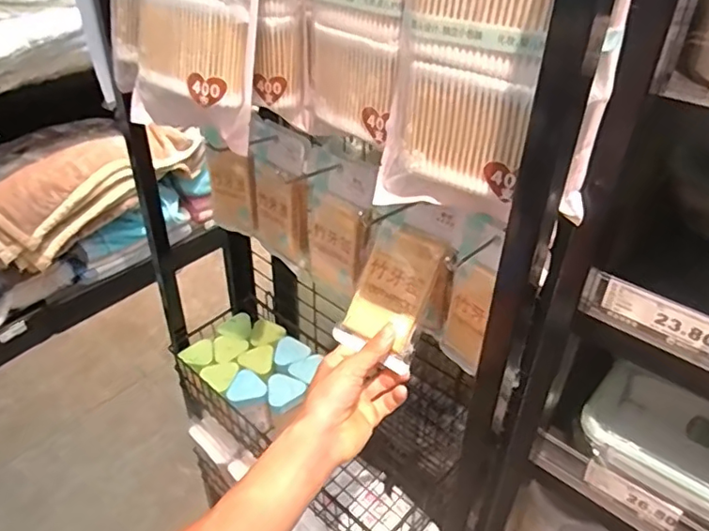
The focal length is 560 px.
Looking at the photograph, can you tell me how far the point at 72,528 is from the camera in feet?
4.651

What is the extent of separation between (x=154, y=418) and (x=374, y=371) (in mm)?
1310

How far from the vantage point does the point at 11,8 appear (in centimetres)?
142.5

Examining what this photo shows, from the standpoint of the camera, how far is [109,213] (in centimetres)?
183.6

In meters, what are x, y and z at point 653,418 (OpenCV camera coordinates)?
(0.354, 0.182, 0.680)

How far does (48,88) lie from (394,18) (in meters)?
1.576

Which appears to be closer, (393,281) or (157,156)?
(393,281)

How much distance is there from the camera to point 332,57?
425mm

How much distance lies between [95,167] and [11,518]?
3.321 ft

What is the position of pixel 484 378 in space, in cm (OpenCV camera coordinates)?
(9.0, 7.9, 39.7)

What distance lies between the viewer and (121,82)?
57.2 centimetres

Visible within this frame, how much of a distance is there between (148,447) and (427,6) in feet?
5.147

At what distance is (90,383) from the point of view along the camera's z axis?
69.41 inches

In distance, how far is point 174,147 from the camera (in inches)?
74.93

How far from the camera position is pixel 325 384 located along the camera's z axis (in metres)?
0.508

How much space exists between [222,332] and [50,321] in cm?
132.4

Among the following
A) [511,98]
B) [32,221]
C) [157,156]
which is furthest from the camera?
[157,156]

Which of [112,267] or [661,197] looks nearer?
[661,197]

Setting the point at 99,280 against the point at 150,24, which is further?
the point at 99,280

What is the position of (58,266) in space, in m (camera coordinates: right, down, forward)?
(-0.973, 0.005, 1.830)

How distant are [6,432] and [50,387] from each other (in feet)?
0.576

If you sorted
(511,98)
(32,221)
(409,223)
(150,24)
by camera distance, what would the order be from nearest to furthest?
(511,98)
(150,24)
(409,223)
(32,221)

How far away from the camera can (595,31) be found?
26.4 centimetres
